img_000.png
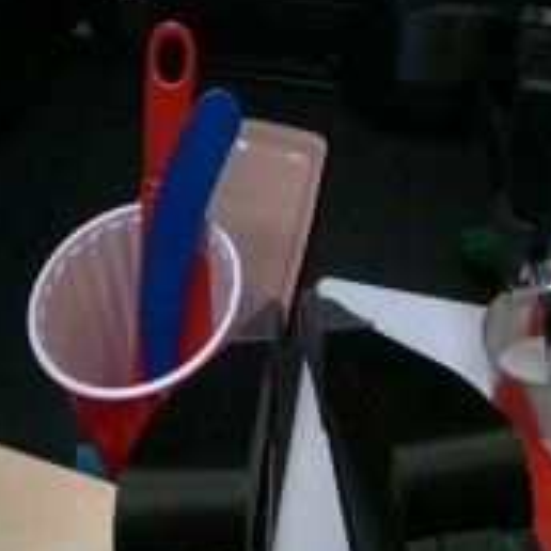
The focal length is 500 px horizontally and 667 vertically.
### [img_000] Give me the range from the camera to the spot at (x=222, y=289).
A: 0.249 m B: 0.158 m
A

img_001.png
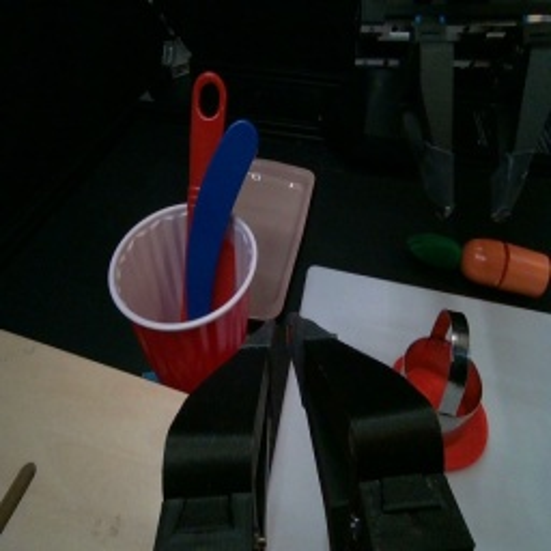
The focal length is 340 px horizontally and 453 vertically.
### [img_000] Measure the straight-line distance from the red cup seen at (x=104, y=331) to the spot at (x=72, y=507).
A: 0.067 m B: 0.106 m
B

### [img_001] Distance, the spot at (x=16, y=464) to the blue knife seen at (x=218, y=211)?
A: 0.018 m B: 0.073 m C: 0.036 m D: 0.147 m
D

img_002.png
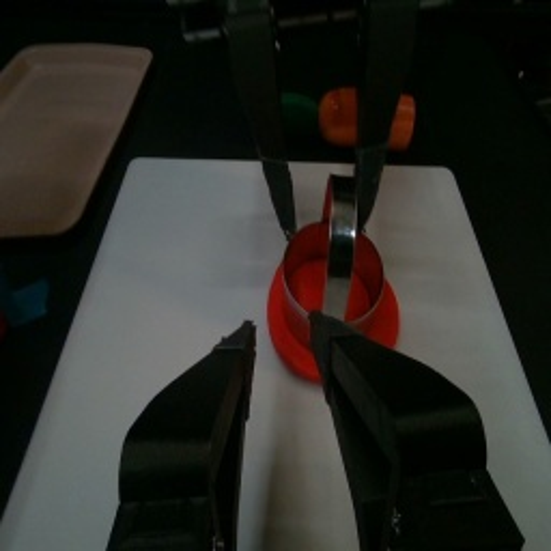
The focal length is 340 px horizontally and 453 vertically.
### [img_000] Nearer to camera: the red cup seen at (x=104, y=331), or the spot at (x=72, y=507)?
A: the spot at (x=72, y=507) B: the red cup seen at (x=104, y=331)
A

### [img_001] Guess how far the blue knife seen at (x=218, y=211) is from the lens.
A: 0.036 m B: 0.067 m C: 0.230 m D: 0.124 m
C

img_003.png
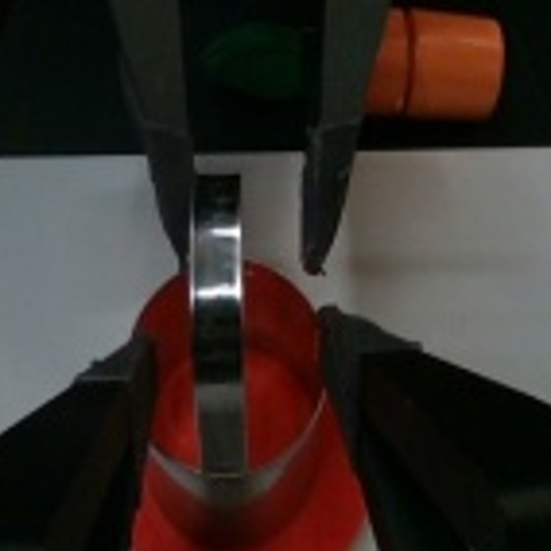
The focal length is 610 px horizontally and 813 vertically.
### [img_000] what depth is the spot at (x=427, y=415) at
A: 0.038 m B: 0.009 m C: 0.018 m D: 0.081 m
D

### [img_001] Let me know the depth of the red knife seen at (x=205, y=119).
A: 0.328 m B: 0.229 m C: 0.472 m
B

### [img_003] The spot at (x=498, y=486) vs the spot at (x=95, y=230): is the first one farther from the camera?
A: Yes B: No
B

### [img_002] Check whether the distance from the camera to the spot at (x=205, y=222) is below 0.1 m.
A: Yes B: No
B

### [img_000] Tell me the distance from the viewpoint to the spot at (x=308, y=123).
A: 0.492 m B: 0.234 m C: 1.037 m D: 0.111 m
A

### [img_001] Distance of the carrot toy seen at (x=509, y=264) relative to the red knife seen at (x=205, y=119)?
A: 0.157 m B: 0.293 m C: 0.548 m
B

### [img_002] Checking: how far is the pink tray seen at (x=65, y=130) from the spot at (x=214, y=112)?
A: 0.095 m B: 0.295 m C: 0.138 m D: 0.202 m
C

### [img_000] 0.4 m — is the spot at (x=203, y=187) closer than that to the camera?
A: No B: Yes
B

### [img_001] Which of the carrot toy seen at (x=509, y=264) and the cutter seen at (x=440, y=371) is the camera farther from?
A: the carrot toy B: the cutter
A

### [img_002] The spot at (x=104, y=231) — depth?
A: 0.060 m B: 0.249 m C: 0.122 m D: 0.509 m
B

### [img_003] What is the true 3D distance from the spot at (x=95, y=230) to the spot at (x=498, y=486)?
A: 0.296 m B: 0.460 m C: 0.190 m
C

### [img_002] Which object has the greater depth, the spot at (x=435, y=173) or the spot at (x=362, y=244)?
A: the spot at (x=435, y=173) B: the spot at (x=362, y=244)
A

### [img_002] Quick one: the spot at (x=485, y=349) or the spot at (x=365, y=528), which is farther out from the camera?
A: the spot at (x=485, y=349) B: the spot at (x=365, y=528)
A

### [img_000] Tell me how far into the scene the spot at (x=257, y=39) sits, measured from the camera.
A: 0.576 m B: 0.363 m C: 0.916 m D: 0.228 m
A

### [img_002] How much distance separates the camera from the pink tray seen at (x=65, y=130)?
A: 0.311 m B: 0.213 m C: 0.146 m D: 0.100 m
A

